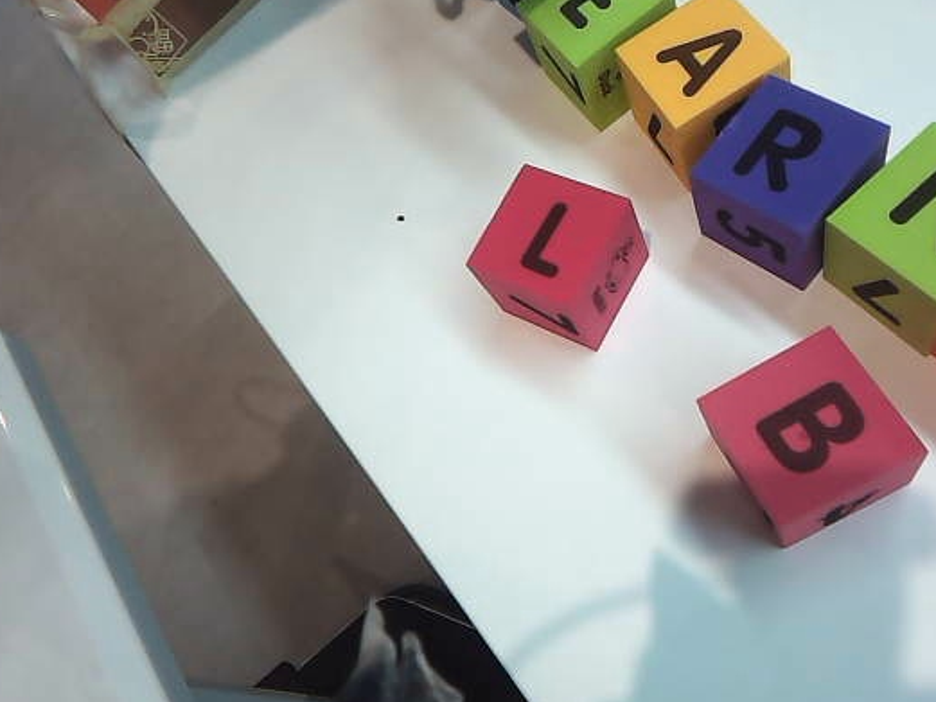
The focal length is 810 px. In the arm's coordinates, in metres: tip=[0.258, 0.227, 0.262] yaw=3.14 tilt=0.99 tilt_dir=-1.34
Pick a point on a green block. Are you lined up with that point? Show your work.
Green block: pixel (595, 11)
Spot straight below the gripper: (666, 695)
Offset right in the image ≈ -0.002 m
Offset up in the image ≈ 0.271 m
Image right, in the arm's axes = (cos(yaw), sin(yaw)) = (cos(3.14), sin(3.14)) = (-1.000, 0.002)
Image up, in the arm's axes = (-sin(yaw), cos(yaw)) = (-0.002, -1.000)
Move = offset right × image right + offset up × image up = -0.002 × (-1.000, 0.002) + 0.271 × (-0.002, -1.000) = (0.001, -0.271) m
New position = tip + move = (0.258, 0.227) + (0.001, -0.271) = (0.259, -0.044) m
Distance to move = √(0.001² + (-0.271)²) = 0.271 m
Lined up (within 0.02 m)? 0.271 ≥ 0.02, so no
